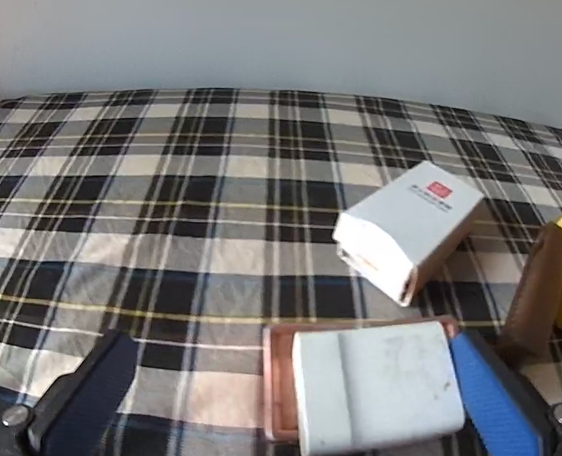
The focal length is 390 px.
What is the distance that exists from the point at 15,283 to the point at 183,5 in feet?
0.783

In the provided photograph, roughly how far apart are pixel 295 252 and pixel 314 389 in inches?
3.27

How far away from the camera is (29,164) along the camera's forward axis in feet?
0.717

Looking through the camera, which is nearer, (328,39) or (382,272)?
(382,272)

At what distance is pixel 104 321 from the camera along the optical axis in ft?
0.476

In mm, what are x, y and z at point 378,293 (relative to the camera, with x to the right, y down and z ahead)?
(43, 29, 163)

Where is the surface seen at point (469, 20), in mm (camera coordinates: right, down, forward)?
(161, -179, 265)

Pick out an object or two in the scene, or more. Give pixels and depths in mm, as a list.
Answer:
- flat white rectangular block (377, 389): 104 mm
- shallow copper-coloured tray (272, 383): 117 mm

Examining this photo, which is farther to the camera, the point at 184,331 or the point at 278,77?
the point at 278,77

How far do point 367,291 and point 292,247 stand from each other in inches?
1.63

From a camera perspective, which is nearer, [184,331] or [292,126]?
[184,331]

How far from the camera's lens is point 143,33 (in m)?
0.276

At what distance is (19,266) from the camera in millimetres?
160

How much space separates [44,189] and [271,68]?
202mm

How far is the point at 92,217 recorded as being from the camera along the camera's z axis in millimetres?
188

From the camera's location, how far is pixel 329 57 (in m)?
0.296

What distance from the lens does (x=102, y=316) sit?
0.482 feet

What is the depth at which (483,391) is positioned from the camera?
0.085 metres
